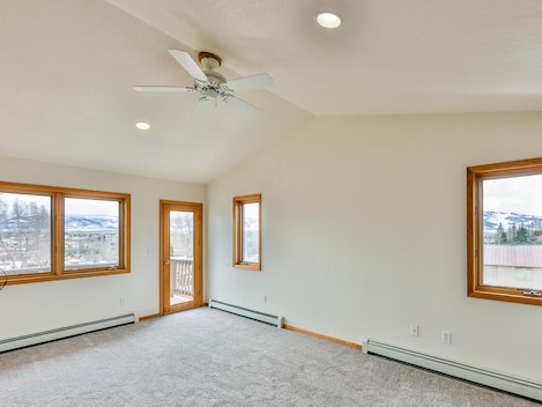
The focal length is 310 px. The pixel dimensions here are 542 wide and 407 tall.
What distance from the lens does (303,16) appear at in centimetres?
183

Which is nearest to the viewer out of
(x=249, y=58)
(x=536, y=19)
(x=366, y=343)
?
(x=536, y=19)

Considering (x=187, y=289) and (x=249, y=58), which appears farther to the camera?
(x=187, y=289)

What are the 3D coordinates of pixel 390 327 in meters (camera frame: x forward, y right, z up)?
(3.49, 1.42, -1.48)

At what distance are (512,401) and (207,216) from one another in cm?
533

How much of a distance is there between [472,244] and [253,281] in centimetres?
338

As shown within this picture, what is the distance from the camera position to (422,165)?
333 cm

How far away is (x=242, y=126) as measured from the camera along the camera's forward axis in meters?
4.31

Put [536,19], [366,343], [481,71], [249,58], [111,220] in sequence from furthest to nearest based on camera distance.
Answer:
[111,220], [366,343], [249,58], [481,71], [536,19]

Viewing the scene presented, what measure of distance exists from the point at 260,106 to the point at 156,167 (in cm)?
225

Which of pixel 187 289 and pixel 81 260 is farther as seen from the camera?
pixel 187 289

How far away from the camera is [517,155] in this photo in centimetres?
270

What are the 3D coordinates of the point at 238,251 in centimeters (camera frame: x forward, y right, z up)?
(568, -57, -89)

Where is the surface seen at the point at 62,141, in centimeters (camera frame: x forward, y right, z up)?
(410, -253, 75)

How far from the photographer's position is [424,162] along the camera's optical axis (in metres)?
3.31

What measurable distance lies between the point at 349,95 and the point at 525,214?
6.65 feet

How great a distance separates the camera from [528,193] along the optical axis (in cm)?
271

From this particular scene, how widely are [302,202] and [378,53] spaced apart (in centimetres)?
270

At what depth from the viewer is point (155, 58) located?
2876 millimetres

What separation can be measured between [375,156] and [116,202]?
417 centimetres

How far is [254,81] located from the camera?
2.42m

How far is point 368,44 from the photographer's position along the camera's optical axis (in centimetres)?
197

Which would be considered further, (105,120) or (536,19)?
(105,120)
